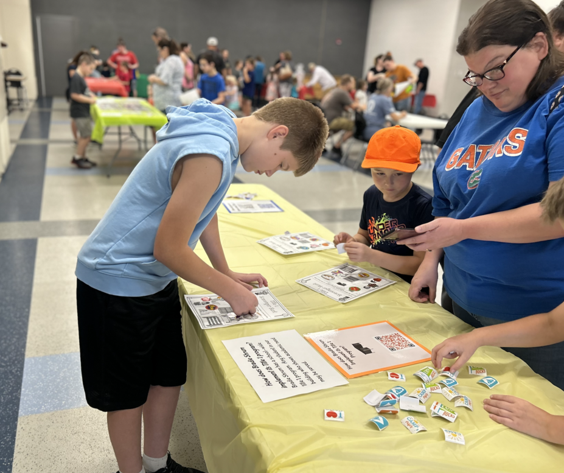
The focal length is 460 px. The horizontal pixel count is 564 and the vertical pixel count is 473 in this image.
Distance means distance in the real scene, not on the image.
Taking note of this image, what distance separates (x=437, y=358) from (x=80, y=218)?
3721 millimetres

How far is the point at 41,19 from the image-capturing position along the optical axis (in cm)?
1212

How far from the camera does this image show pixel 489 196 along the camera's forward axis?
113 cm

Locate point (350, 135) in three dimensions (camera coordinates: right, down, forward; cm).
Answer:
(111, -163, 746)

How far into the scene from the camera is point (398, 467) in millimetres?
809

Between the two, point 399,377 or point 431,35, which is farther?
point 431,35

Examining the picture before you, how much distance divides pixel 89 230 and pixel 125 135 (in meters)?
5.22

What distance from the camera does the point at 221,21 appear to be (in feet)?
45.0

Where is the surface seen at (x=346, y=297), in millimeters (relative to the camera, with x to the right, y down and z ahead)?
(206, 196, 1469)

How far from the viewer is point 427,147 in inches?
295

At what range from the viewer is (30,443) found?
170cm

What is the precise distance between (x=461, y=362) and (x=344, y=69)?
15.6 meters

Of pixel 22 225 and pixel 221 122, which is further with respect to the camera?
pixel 22 225

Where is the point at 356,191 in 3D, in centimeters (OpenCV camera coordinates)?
(91, -55, 561)

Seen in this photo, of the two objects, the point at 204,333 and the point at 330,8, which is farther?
the point at 330,8

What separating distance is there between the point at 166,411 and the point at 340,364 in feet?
2.03

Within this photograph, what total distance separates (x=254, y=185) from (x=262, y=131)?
155 centimetres

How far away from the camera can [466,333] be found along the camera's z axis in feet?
4.00

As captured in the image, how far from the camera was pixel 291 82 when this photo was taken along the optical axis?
33.2 ft

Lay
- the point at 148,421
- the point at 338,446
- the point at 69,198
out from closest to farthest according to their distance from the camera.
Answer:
the point at 338,446 < the point at 148,421 < the point at 69,198

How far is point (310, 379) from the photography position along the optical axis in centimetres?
105

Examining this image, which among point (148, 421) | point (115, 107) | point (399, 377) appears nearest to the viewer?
point (399, 377)

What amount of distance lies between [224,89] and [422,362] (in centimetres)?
643
